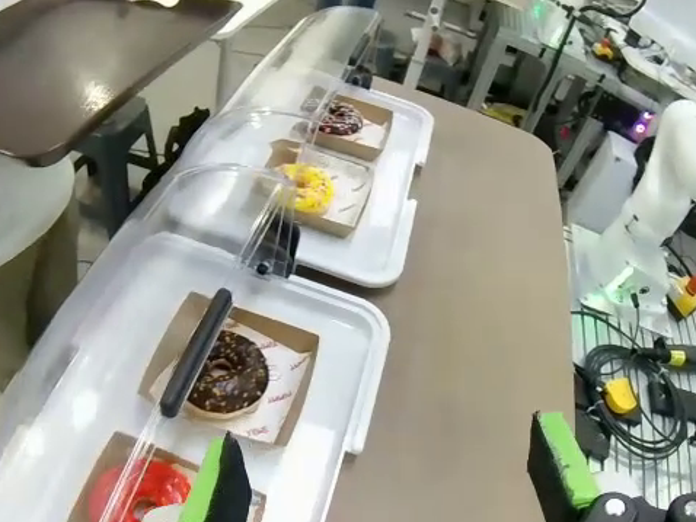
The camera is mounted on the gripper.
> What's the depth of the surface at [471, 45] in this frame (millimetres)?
2918 mm.
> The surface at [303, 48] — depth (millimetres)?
648 mm.
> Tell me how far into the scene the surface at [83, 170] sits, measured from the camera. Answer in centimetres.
185.9 cm.
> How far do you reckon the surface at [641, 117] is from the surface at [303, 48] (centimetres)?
248.4 cm.
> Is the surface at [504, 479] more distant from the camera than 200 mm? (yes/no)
Yes.
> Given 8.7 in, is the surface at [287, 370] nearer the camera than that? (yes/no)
No.
